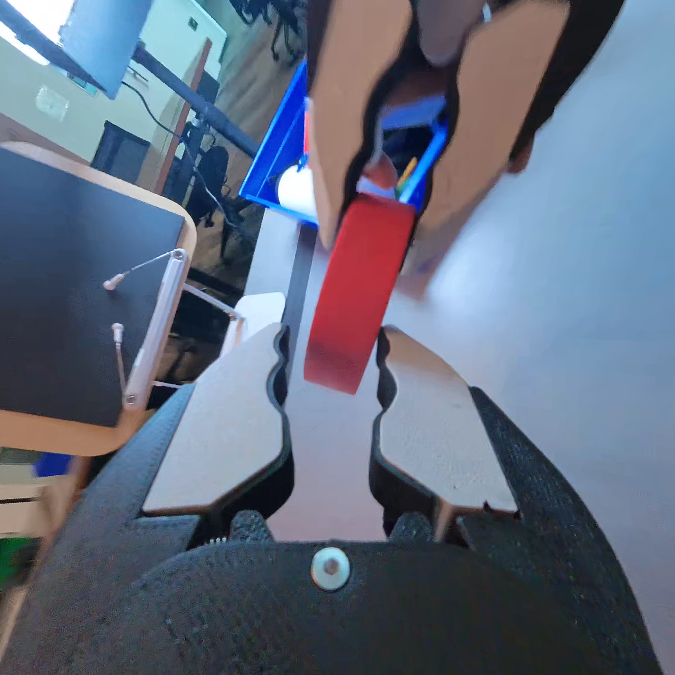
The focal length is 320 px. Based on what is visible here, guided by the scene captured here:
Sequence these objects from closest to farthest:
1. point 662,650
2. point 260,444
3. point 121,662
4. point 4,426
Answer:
1. point 121,662
2. point 260,444
3. point 662,650
4. point 4,426

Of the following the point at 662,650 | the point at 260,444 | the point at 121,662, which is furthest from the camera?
the point at 662,650

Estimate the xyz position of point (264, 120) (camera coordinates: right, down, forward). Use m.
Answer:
(-0.672, -1.967, 2.997)

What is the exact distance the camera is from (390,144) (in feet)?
1.146

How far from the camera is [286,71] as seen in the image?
9.658 feet

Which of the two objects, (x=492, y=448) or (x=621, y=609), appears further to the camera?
(x=492, y=448)

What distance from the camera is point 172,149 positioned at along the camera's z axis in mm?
1560

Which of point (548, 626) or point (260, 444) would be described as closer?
point (548, 626)

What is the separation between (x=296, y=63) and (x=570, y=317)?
3527 millimetres

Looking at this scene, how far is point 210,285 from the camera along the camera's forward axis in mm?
2040

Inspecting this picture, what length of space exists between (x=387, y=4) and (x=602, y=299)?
221mm

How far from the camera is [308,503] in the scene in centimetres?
35.1

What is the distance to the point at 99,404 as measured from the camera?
37.6cm

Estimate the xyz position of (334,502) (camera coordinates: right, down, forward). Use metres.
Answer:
(-0.004, 0.174, 0.328)

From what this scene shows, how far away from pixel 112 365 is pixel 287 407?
0.720ft

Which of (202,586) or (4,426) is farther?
(4,426)

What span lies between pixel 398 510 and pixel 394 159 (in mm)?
387

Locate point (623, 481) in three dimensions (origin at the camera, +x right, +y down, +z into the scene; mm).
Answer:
(170, 86, 189)

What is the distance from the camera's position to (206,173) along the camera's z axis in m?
2.071

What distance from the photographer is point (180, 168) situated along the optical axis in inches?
67.05

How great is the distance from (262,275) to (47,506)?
5.571 ft

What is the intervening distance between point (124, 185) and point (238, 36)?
6037 millimetres

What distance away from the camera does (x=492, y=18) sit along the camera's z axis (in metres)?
0.104
